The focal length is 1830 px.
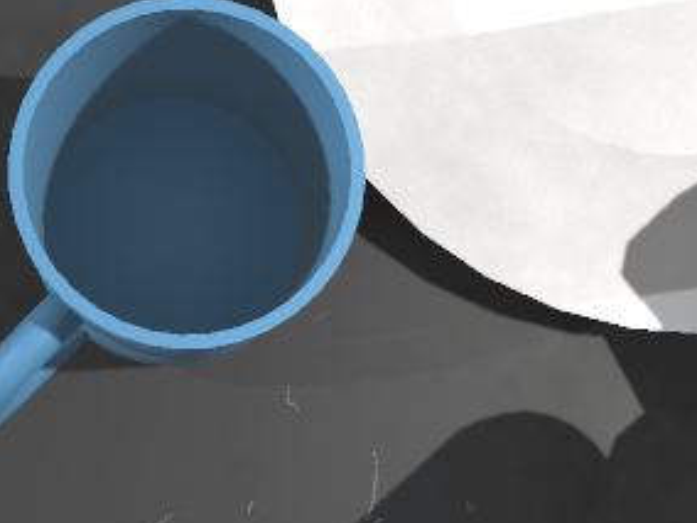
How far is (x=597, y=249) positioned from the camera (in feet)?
1.620

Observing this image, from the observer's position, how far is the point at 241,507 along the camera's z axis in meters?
0.491

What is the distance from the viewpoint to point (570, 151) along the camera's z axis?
504 mm

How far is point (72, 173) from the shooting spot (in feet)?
1.603

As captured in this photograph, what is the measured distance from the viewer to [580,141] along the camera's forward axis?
1.661 feet
